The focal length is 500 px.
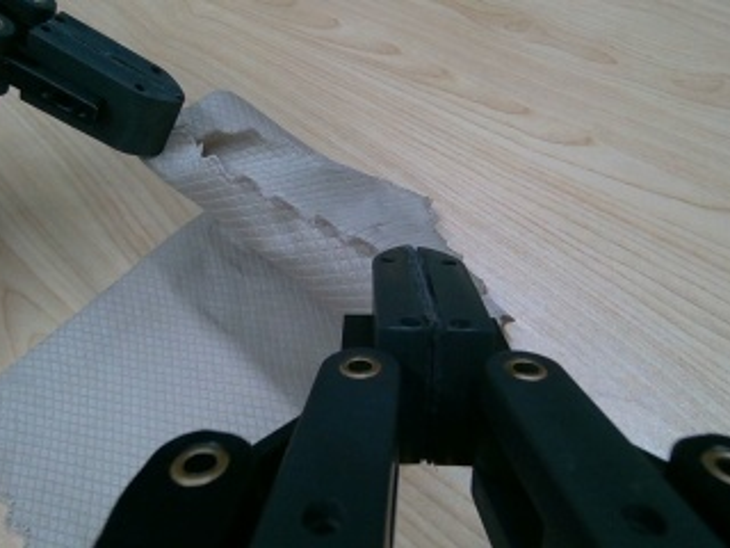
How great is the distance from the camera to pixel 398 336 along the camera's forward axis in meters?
0.074

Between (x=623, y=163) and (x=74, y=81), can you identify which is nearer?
(x=74, y=81)

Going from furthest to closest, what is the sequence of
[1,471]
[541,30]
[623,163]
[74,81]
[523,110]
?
[541,30], [523,110], [623,163], [1,471], [74,81]

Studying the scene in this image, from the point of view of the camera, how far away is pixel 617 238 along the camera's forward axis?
0.620 ft

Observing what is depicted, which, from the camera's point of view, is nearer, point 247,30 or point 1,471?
point 1,471

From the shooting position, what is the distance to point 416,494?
14.7 cm

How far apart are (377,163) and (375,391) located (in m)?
0.175

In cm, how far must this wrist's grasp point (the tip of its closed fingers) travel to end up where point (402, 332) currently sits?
3.8

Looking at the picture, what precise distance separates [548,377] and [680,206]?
0.167 metres

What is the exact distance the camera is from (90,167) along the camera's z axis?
25.2 centimetres

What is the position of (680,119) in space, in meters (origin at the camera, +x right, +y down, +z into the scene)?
(0.143, -0.070, 0.220)

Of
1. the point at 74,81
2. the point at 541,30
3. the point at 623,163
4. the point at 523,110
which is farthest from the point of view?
the point at 541,30

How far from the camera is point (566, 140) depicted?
221mm

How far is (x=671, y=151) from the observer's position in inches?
8.25

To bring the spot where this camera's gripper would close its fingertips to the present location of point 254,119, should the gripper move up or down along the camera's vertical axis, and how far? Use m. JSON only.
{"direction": "up", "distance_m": 0.059}

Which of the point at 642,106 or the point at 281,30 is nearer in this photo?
the point at 642,106

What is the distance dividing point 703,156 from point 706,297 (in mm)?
73

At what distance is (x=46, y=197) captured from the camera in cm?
24.3

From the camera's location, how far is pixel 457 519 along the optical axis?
0.142 meters

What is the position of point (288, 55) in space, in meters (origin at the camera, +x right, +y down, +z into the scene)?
(-0.044, -0.125, 0.284)

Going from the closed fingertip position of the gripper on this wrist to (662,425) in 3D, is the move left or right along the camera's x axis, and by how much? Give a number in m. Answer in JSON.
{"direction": "right", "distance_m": 0.080}

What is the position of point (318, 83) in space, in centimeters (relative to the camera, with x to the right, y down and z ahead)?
(-2.5, -10.2, 26.6)

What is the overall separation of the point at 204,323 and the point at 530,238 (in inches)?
5.15

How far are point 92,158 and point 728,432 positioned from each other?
0.957ft

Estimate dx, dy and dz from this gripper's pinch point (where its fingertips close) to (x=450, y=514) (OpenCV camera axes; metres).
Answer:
(0.014, 0.064, 0.031)

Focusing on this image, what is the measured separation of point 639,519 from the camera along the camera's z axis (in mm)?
46

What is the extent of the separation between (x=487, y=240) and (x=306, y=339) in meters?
0.080
